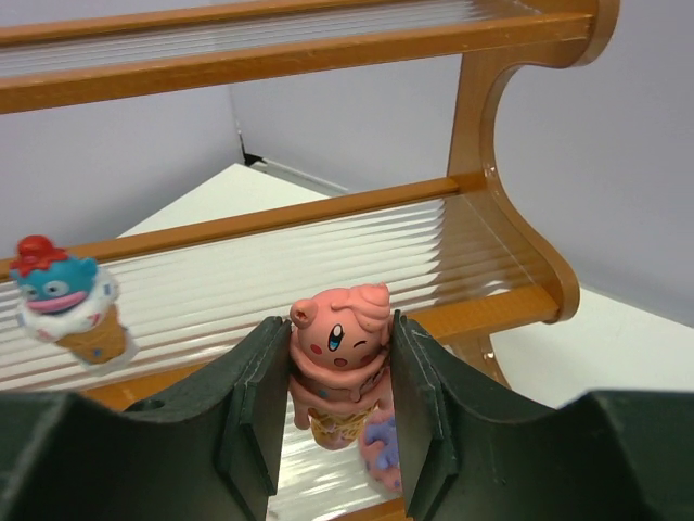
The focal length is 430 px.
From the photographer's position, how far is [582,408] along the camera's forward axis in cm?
3.3

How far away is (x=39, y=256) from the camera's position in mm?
175

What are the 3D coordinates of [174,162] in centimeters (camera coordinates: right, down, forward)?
(-25.3, -14.3, 63.0)

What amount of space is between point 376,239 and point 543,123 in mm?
255

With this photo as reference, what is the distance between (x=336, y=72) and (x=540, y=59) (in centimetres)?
37.1

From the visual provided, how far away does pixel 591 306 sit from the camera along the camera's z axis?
0.442m

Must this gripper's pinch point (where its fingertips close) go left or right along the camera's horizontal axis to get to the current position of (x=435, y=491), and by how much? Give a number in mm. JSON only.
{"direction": "right", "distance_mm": 18}

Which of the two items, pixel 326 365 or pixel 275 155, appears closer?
pixel 326 365

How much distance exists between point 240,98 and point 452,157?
45.4cm

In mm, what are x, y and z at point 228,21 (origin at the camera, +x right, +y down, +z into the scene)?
(-60, -122, 218)

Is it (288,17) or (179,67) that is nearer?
(179,67)

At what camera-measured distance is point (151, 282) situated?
273mm

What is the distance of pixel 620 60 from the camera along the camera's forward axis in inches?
14.23

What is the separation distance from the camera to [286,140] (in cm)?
66.0

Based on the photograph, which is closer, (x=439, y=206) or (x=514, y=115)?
(x=439, y=206)

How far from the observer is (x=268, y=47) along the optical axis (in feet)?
0.533

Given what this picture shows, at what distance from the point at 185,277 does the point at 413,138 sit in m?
0.350

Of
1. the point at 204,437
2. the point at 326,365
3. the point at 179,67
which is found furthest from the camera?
the point at 179,67

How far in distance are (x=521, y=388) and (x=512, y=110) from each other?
10.87 inches

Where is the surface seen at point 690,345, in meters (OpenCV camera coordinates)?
(0.328, 0.082, 0.400)

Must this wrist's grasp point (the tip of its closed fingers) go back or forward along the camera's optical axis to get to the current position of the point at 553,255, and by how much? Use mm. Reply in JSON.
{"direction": "forward", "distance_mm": 93}

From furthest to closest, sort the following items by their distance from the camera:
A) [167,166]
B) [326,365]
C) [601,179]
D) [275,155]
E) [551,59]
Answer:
[275,155] > [167,166] > [601,179] > [551,59] > [326,365]

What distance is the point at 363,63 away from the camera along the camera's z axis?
16.4 cm

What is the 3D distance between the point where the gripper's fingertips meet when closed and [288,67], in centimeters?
9.2

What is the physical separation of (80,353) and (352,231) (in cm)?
17.9

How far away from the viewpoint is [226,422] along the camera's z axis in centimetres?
6.7

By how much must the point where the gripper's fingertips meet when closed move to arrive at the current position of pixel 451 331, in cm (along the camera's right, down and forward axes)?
(5.9, 1.9, 7.5)
